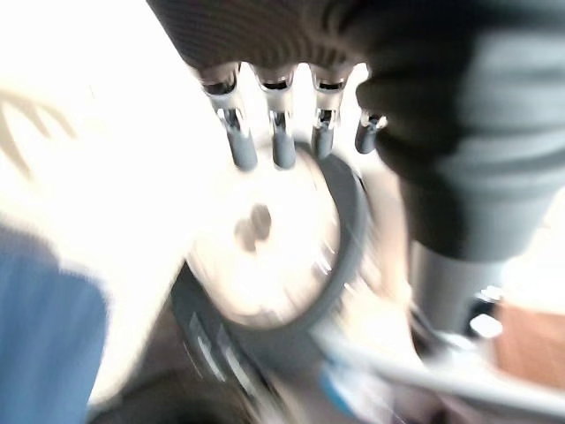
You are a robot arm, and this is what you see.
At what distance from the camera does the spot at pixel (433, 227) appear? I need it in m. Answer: Around 0.068 meters
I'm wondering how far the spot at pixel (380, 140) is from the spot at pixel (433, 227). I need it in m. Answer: Around 0.025 meters
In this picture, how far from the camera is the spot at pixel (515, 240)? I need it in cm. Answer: Around 6.2 centimeters
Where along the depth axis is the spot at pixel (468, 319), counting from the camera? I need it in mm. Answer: Around 82 millimeters
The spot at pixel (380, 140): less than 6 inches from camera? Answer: Yes
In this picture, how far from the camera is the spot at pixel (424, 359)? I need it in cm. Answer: Around 10.1 centimeters
